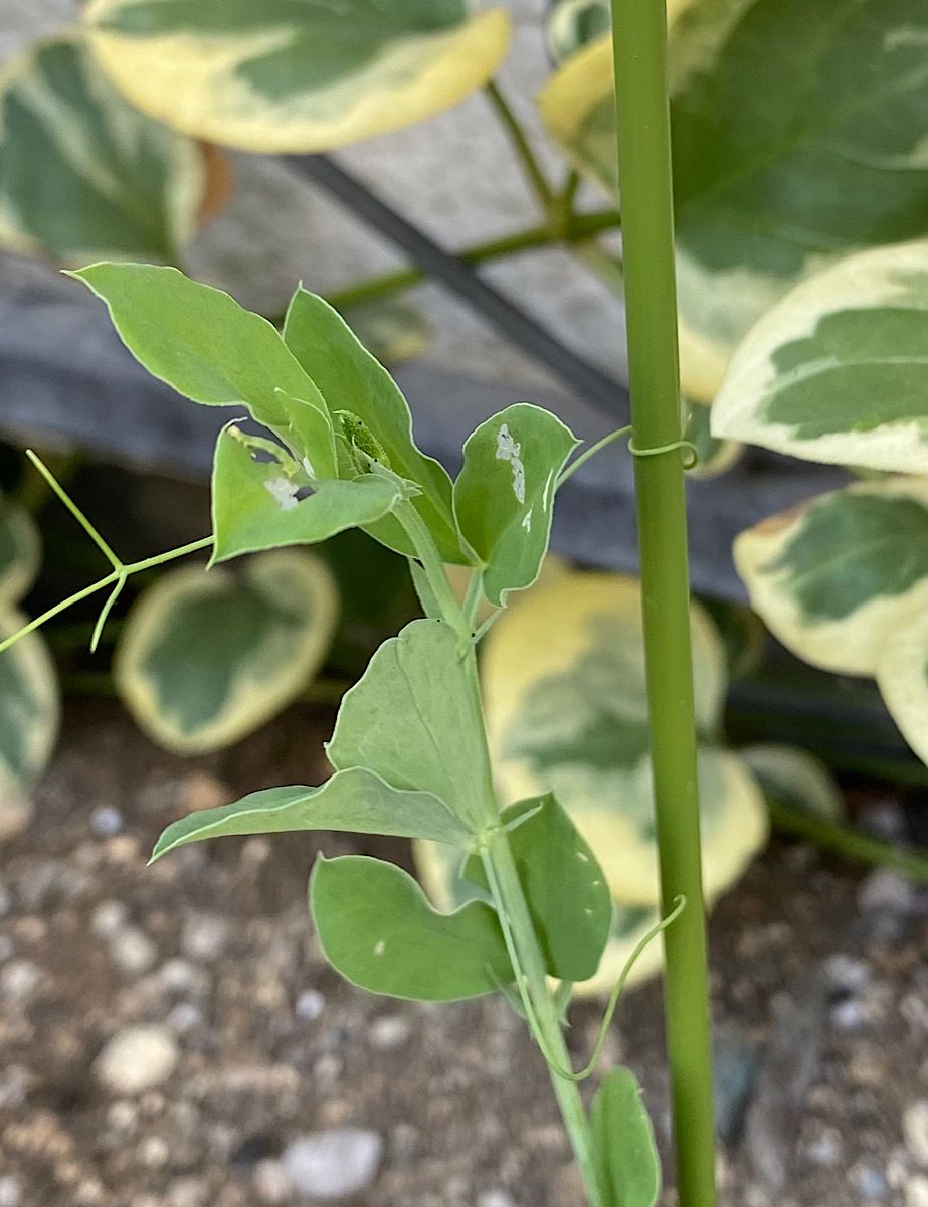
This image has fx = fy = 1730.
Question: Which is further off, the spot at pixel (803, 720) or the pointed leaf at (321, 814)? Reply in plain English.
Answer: Out of the spot at pixel (803, 720) and the pointed leaf at (321, 814), the one further from the camera is the spot at pixel (803, 720).

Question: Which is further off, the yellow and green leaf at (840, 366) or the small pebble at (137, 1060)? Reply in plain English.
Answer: Out of the yellow and green leaf at (840, 366) and the small pebble at (137, 1060), the one further from the camera is the small pebble.

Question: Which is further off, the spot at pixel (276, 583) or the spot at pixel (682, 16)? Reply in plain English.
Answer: Out of the spot at pixel (276, 583) and the spot at pixel (682, 16), the one further from the camera is the spot at pixel (276, 583).

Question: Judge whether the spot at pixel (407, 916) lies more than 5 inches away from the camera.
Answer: Yes

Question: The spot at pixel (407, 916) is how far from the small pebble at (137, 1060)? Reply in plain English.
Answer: The real-world distance between the small pebble at (137, 1060) and the spot at pixel (407, 916) is approximately 6.1 inches.

